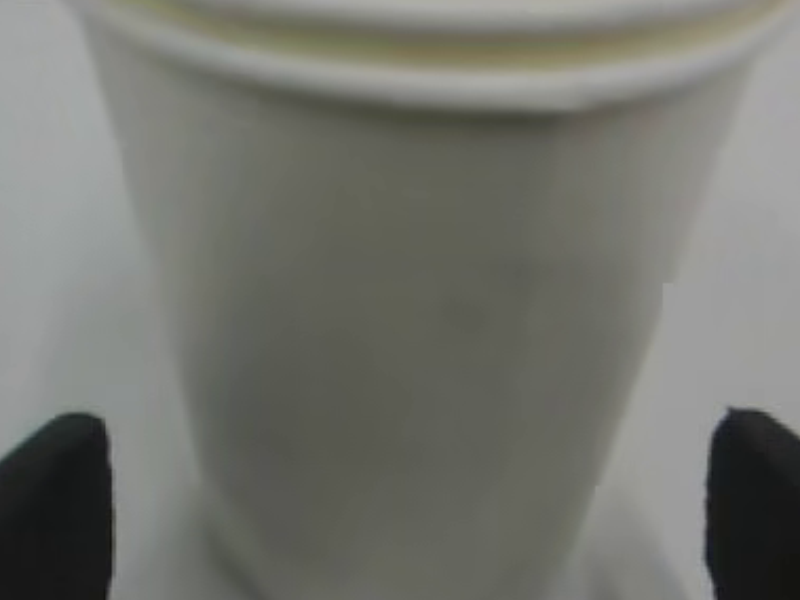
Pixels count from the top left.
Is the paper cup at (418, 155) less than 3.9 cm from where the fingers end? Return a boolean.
False
